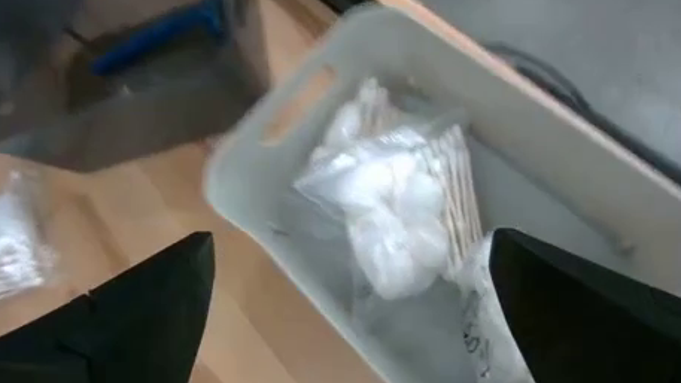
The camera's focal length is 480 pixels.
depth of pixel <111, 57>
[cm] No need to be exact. Pixel <111, 57> has a depth from the camera of 37 cm.
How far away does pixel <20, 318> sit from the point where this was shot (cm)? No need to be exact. Looking through the camera, pixel <20, 318> is about 34 cm away.
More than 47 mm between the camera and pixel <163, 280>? yes
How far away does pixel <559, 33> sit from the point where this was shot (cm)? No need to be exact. Measured from the camera, pixel <559, 33> is 118 cm away.
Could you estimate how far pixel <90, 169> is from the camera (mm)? The z-distance from the camera to pixel <90, 169> is 359 mm.
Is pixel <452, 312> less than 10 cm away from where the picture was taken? no
